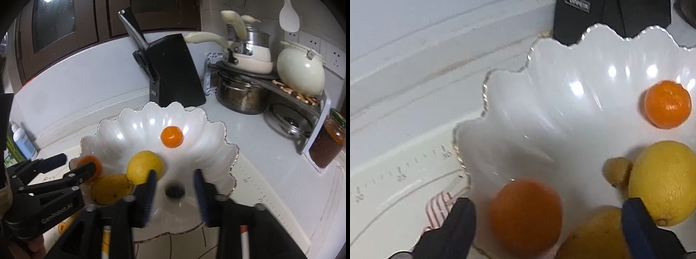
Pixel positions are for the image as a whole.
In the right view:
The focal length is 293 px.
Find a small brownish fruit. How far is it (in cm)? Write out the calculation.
Location: (617, 171)
Opposite edges: (613, 186), (620, 157)
Size in pixels = sqrt((620 - 613)^2 + (186 - 157)^2) = 30 px
Real size ≈ 2.3 cm
Distance = focal length * real size / size in pixels = 293 * 2.3 / 30 = 22.5 cm
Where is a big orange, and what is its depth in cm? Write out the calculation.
Location: (526, 217)
Opposite edges: (489, 220), (562, 217)
Size in pixels = sqrt((562 - 489)^2 + (220 - 217)^2) = 73 px
Real size ≈ 4.0 cm
Distance = focal length * real size / size in pixels = 293 * 4.0 / 73 = 16.1 cm
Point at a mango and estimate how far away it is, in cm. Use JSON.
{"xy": [592, 257], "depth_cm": 14.9}
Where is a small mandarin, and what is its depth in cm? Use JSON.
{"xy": [667, 104], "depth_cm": 24.5}
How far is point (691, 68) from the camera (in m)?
0.27
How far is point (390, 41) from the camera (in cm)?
30.4
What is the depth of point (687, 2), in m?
0.42
